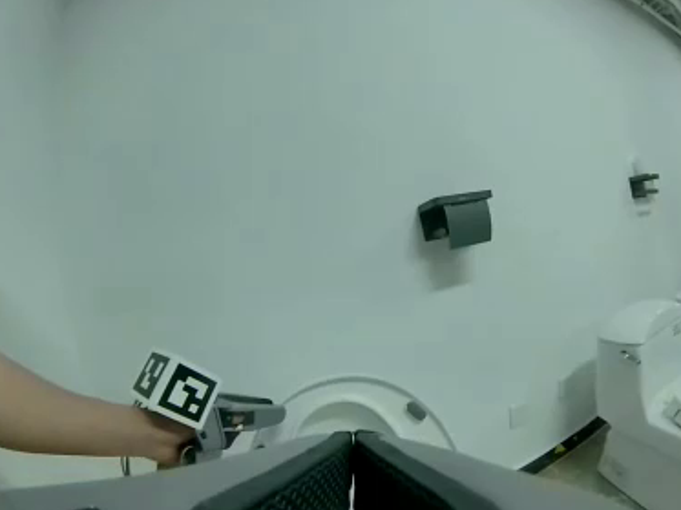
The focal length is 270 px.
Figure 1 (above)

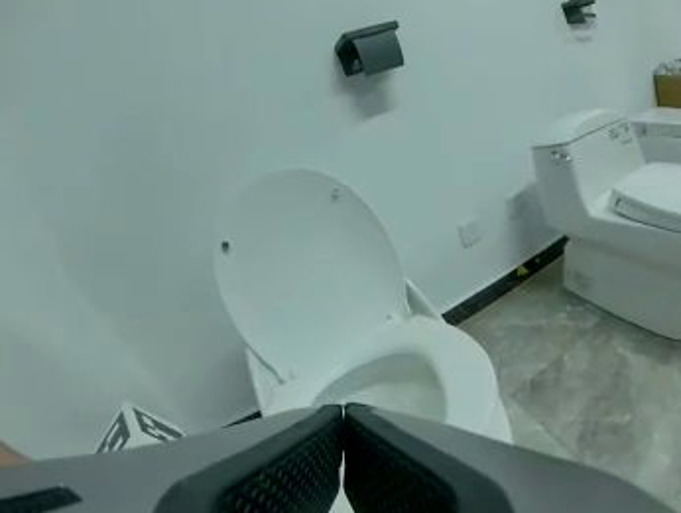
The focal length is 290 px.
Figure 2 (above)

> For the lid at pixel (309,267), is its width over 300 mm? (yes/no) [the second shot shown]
yes
